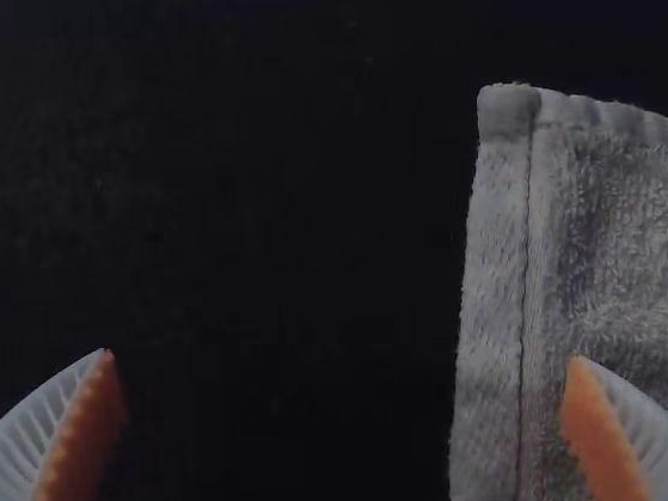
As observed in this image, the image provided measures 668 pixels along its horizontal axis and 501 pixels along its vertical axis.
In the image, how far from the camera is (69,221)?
140 mm

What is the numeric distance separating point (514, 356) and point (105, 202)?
0.094 meters

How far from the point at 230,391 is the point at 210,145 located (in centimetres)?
5.5

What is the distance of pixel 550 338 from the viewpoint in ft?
0.403

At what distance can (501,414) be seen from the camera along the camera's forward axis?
0.390 ft

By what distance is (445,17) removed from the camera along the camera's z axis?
15.3 cm

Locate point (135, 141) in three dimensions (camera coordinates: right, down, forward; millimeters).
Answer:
(-46, -25, 146)

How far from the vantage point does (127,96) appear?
15.1cm

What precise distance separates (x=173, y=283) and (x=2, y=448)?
5.6 cm

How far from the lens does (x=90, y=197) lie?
0.464 feet

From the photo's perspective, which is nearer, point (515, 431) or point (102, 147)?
point (515, 431)

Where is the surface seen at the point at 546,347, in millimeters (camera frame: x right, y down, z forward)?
(42, 19, 122)

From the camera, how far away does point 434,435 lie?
11.9 centimetres

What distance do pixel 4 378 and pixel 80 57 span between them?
85 mm

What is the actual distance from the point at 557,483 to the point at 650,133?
8.3cm

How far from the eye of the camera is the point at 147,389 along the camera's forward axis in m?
0.125

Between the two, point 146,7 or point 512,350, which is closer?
point 512,350

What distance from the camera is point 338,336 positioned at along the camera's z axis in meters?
0.127

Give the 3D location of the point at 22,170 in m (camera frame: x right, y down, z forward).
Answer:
(-0.078, -0.020, 0.146)

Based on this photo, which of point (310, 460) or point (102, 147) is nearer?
point (310, 460)

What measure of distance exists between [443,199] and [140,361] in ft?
0.233
